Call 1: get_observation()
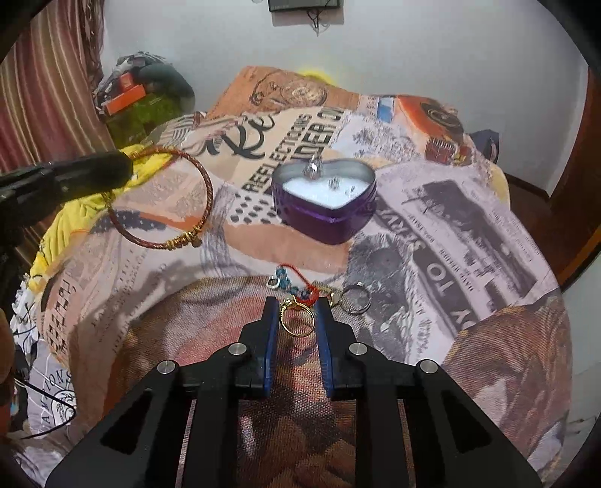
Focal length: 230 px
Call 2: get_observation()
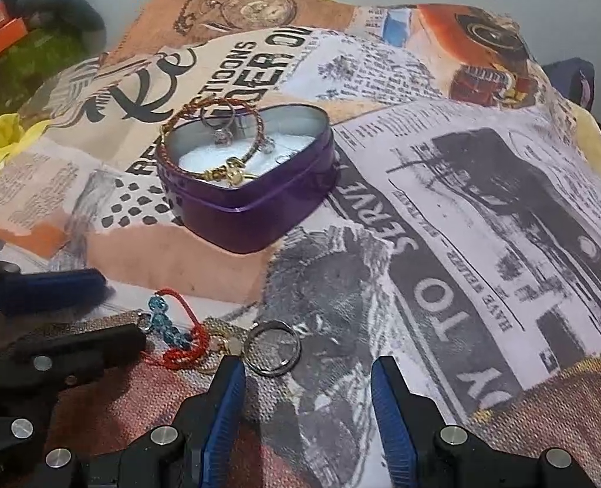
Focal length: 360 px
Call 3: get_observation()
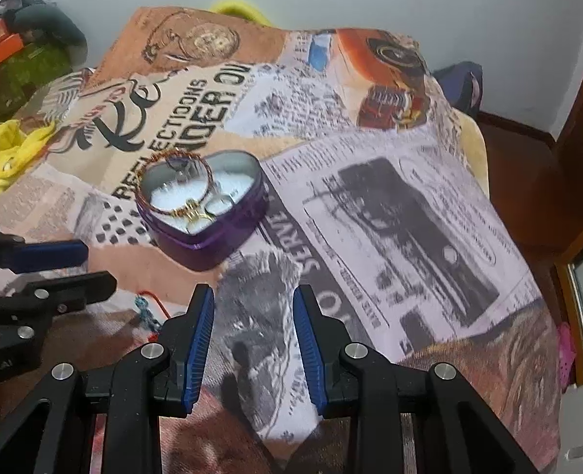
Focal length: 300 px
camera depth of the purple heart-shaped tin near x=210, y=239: 18.1cm.
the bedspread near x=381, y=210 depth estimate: 23.2cm.
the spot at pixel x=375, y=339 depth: 16.1cm.
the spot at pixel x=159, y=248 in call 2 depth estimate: 17.8cm.
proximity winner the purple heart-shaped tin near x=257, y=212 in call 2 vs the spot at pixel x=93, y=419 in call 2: The spot at pixel x=93, y=419 in call 2.
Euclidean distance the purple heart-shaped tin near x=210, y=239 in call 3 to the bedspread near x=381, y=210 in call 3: 13.4cm.
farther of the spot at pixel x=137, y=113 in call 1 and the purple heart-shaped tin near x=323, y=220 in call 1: The spot at pixel x=137, y=113 in call 1.
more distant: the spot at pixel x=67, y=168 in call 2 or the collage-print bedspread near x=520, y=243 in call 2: The spot at pixel x=67, y=168 in call 2.
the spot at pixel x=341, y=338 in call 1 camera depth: 8.5cm.
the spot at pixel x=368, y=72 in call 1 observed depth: 101.5cm.
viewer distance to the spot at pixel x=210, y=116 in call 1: 54.2cm.
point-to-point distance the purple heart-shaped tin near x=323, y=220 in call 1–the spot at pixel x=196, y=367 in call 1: 13.4cm.
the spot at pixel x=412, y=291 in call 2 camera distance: 13.9cm.
